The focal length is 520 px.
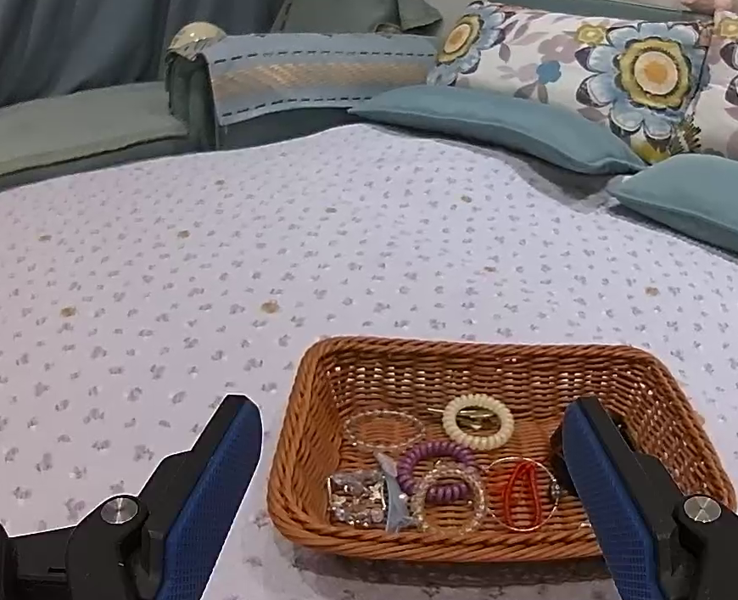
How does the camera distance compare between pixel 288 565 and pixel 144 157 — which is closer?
pixel 288 565

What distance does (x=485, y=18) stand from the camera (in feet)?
4.02

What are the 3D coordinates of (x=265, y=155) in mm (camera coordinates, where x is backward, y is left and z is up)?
(-1035, 215, 292)

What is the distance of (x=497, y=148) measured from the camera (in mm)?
987

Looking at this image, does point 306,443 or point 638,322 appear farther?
point 638,322

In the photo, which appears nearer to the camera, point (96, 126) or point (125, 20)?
point (96, 126)

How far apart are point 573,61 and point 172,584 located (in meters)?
1.19

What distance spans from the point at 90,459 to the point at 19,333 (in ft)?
0.69

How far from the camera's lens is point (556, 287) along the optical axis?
25.04 inches

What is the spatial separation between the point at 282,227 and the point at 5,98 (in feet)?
5.80

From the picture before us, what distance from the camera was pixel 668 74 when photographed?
89.1cm

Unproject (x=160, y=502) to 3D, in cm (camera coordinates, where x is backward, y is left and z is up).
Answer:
(-9.0, 4.1, -3.9)

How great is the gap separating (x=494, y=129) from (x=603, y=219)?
0.29m

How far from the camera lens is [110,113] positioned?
1410 mm

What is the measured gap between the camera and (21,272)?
559 millimetres

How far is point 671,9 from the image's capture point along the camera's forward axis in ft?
3.14

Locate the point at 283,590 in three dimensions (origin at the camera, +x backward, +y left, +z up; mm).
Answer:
(-276, 54, -173)

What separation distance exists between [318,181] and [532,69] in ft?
1.91

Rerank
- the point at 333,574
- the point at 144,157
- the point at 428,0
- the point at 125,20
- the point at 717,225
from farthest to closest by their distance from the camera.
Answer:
the point at 125,20, the point at 428,0, the point at 144,157, the point at 717,225, the point at 333,574

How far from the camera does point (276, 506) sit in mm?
272

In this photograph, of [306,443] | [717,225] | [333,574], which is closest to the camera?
[333,574]

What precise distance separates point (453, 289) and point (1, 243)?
2.089 feet

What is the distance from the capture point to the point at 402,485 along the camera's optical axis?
0.33m
